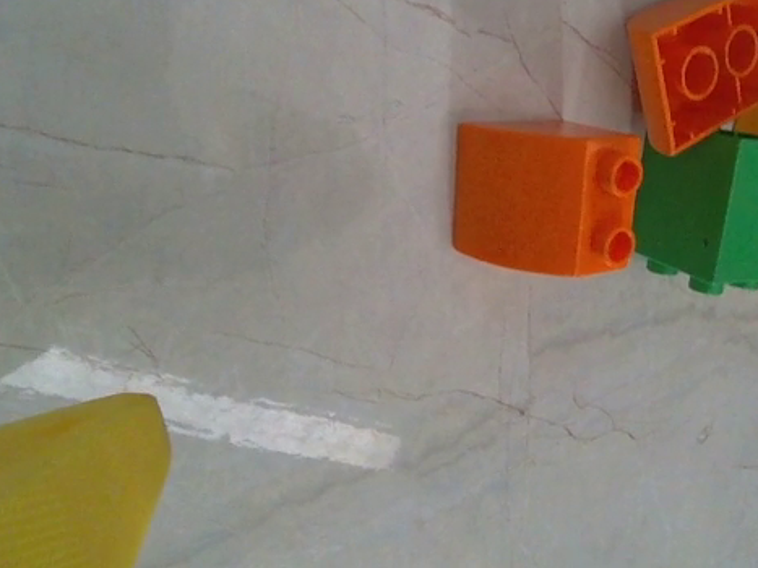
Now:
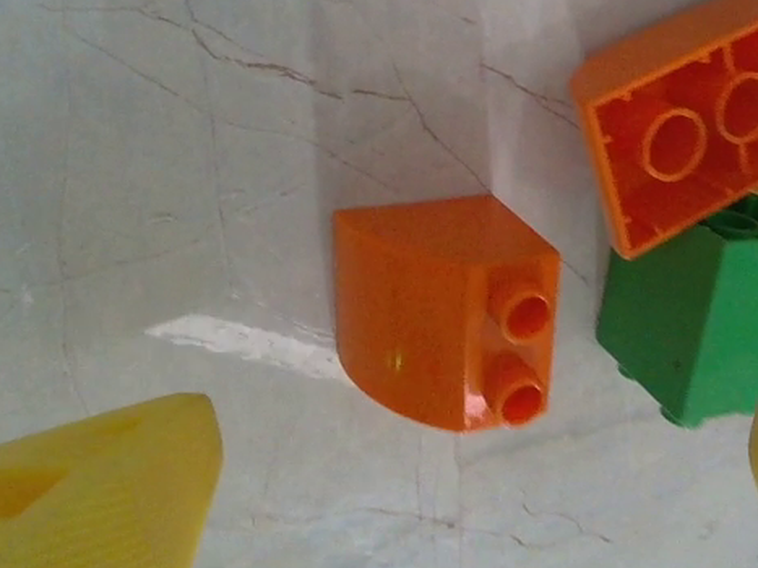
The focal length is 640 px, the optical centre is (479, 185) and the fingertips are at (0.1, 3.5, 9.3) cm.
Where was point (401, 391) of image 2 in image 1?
[519, 250]
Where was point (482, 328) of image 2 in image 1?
[594, 185]
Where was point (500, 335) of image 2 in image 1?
[608, 189]
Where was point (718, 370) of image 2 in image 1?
[736, 243]
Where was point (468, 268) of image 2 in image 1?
[584, 140]
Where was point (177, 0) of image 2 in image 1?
out of view
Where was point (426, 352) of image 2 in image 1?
[548, 209]
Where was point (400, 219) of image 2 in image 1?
[509, 125]
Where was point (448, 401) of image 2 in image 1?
[565, 247]
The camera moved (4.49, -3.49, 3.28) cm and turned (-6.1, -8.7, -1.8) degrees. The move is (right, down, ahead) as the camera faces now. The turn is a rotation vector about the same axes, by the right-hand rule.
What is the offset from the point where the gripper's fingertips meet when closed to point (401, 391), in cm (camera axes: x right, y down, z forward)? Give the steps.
Same point in image 1: (519, 250)
Lens distortion: small
With the camera's turn undone = (519, 250) rotated by (6.1, 8.7, 1.8) degrees = (617, 185)
Parallax in x = 617 - 401 = 216 px
Pixels from centre = 617 - 479 = 138 px
Depth = (focal length × move right - pixels from centre × move ahead) / parallax = (640 × 4.49 - 138 × 3.28) / 216 = (2873.6 - 452.64) / 216 = 2420.96 / 216 = 11.2 cm
Right of the camera = (x - centre x) × depth / focal length = (401 - 479) × 11.2 / 640 = -1.4 cm
Down from the camera = (y - centre y) × depth / focal length = (391 - 185) × 11.2 / 640 = 3.6 cm
From the fingertips = (right, down, depth) - fingertips = (-1.4, 3.6, 11.2) - (0.1, 3.5, 9.3) = (-1.5, 0.1, 1.9) cm
Is that point where the fingertips would close? no
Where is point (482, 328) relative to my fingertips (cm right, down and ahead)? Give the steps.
Same point in image 1: (594, 185)
Lens distortion: small
With the camera's turn undone = (594, 185) rotated by (6.1, 8.7, 1.8) degrees = (700, 120)
Parallax in x = 700 - 482 = 218 px
Pixels from centre = 700 - 479 = 221 px
Depth = (focal length × move right - pixels from centre × move ahead) / parallax = (640 × 4.49 - 221 × 3.28) / 218 = (2873.6 - 724.88) / 218 = 2148.72 / 218 = 9.9 cm
Right of the camera = (x - centre x) × depth / focal length = (482 - 479) × 9.9 / 640 = 0.0 cm
Down from the camera = (y - centre y) × depth / focal length = (328 - 185) × 9.9 / 640 = 2.2 cm
From the fingertips = (right, down, depth) - fingertips = (0.0, 2.2, 9.9) - (0.1, 3.5, 9.3) = (-0.1, -1.3, 0.6) cm
Is that point where the fingertips would close? maybe
